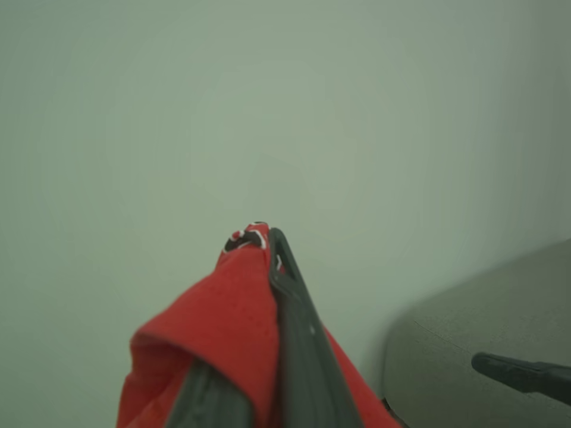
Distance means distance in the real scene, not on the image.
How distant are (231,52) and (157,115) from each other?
14.4 centimetres

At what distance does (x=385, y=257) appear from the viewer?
2.123 ft

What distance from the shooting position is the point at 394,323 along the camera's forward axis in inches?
27.50

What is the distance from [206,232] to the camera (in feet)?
1.441

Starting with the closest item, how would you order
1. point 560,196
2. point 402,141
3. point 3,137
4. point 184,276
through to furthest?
point 3,137, point 184,276, point 402,141, point 560,196

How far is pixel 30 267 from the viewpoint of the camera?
32.8 centimetres

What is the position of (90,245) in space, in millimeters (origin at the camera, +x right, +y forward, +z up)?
(-262, 361, -43)

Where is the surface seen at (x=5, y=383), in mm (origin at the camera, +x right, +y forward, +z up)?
(-371, 323, -225)

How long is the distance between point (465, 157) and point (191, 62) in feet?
2.177

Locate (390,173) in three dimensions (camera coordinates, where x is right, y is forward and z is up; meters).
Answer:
(0.218, 0.616, 0.084)

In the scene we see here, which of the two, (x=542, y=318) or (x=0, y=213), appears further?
(x=542, y=318)

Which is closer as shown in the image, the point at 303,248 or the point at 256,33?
the point at 256,33

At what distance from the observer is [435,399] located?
52.3 centimetres

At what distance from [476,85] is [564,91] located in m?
0.460

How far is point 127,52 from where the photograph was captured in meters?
0.354

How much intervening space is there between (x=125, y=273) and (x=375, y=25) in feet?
1.970

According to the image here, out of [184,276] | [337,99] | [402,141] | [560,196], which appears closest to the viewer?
[184,276]

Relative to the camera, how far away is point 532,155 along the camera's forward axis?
892 mm

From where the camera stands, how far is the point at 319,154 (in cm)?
52.4

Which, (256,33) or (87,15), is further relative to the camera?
(256,33)

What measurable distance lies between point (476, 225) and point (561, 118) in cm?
50.3

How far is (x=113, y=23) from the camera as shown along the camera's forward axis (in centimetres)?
34.2

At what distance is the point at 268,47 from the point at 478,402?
0.664 m
